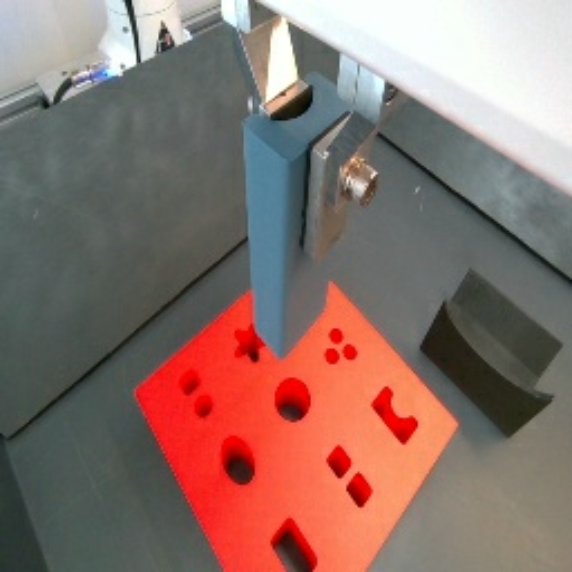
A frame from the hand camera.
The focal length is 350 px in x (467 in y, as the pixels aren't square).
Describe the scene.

A gripper holds a long blue-grey block upright above a red board with holes of various shapes. A dark block with a curved cutout lies off to the right. Part of a white robot is visible in the background.

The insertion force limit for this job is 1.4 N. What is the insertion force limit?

The insertion force limit is 1.4 N.

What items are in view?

Gripper, blue-grey block, red board with holes, dark curved block, part of a white robot

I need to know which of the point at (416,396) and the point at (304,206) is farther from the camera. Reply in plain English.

It would be the point at (416,396).

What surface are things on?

They are on a flat, dark grey surface.

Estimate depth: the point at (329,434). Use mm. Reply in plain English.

Somewhere near 333 millimeters.

